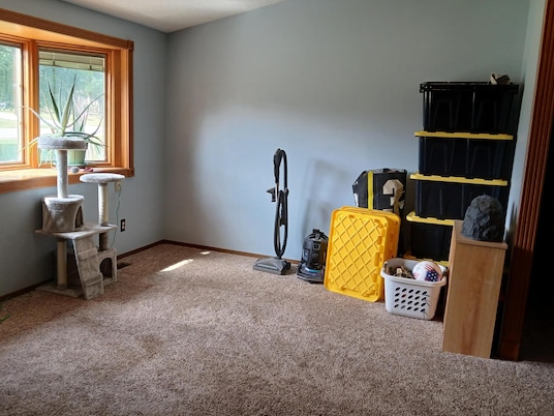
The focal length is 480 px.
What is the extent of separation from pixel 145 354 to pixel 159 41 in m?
3.08

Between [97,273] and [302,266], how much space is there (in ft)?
5.18

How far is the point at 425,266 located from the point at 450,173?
694 mm

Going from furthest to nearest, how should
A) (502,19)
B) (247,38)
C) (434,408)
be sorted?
(247,38)
(502,19)
(434,408)

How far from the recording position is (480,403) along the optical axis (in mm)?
2247

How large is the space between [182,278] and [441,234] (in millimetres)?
1985

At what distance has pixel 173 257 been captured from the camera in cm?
438

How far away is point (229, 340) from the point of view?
8.98ft

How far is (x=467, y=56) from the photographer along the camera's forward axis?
3671 millimetres

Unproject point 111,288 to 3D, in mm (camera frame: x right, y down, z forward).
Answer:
(-1219, 589, 3493)

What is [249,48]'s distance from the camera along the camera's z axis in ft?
14.0

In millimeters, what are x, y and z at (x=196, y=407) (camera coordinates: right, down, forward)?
(-349, 865, 2081)

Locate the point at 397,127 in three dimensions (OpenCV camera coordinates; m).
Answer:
(0.96, -0.64, 3.89)

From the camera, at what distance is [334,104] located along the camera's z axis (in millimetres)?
4058

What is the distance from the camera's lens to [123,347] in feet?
8.52

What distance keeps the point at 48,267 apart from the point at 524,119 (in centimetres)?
343

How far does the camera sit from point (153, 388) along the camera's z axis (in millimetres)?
2208

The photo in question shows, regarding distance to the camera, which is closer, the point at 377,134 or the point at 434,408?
the point at 434,408

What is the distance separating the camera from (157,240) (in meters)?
4.80

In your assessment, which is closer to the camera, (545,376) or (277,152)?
(545,376)

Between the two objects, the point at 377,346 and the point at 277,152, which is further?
the point at 277,152

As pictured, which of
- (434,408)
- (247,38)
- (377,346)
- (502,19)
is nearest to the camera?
(434,408)

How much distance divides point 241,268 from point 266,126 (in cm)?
128
